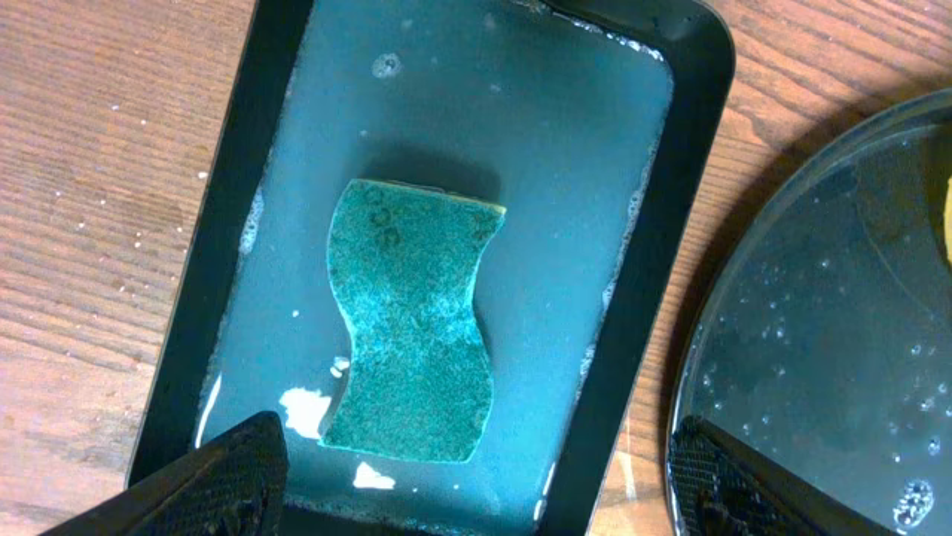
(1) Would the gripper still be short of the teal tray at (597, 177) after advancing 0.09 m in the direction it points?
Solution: yes
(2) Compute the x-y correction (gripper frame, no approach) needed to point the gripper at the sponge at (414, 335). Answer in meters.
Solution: 0.026 m to the left and 0.042 m down
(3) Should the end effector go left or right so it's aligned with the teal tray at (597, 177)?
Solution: right
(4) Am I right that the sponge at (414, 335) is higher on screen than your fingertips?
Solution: yes
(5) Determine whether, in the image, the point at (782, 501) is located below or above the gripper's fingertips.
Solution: below
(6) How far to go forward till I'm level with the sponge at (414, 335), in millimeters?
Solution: 98 mm
